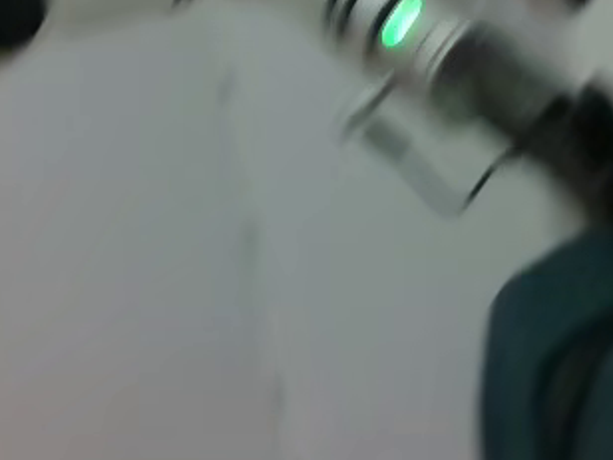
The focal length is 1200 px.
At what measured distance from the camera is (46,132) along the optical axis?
1414 mm

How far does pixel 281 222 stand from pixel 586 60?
1.312ft

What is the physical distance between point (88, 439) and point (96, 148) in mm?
332

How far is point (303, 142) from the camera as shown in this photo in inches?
54.87

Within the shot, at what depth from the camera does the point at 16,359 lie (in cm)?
142.3

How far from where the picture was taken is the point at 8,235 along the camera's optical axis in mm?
1419

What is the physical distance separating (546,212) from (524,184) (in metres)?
0.041

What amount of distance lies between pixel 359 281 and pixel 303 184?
0.130m

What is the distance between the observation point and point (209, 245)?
4.657 ft

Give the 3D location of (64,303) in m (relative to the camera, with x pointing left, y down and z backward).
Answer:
(0.275, 0.083, -1.421)

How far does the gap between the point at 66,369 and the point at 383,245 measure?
387 millimetres

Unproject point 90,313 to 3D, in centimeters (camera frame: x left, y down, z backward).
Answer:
(24.6, 9.5, -142.2)

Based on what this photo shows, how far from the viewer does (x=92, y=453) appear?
1427 mm

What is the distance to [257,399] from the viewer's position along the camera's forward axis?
142.9cm

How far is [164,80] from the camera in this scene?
1.409 meters

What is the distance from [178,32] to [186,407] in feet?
1.421

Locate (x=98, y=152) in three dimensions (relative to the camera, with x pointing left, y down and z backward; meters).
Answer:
(0.239, -0.090, -1.414)

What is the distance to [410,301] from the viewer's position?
4.576 ft
